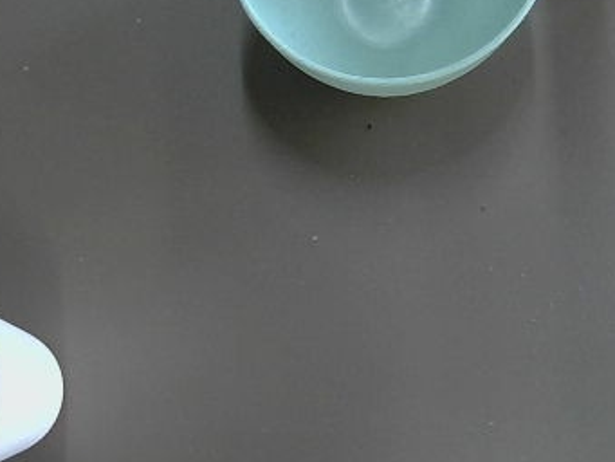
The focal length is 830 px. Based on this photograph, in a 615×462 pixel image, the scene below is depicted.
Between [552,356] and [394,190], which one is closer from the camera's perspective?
[552,356]

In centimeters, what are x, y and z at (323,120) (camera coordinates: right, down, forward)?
(0.8, -5.2, 39.8)

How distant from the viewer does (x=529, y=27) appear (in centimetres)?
39.7

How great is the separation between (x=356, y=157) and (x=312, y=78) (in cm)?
4.4

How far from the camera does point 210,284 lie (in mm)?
387

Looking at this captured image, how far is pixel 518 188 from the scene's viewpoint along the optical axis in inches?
14.99

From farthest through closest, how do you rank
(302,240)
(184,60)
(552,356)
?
(184,60) → (302,240) → (552,356)

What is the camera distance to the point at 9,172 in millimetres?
410

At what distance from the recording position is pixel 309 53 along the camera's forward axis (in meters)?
0.37

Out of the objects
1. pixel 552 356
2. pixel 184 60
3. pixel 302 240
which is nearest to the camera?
pixel 552 356

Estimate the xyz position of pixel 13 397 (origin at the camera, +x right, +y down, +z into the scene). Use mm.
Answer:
(-112, 64, 319)

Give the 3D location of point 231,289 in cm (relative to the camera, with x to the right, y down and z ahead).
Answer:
(-3.5, 2.7, 38.6)

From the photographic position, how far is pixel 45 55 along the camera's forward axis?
421mm

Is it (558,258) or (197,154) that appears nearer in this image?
(558,258)

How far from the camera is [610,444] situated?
0.35 m

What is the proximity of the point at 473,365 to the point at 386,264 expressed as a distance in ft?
0.20

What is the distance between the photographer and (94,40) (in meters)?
0.42

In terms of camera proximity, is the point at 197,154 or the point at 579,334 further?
the point at 197,154

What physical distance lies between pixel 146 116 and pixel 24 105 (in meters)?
0.06

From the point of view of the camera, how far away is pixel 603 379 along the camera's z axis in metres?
0.36

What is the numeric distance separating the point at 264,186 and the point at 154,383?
0.10 metres

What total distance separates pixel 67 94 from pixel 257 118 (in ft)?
0.31

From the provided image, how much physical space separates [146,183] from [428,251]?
0.14m
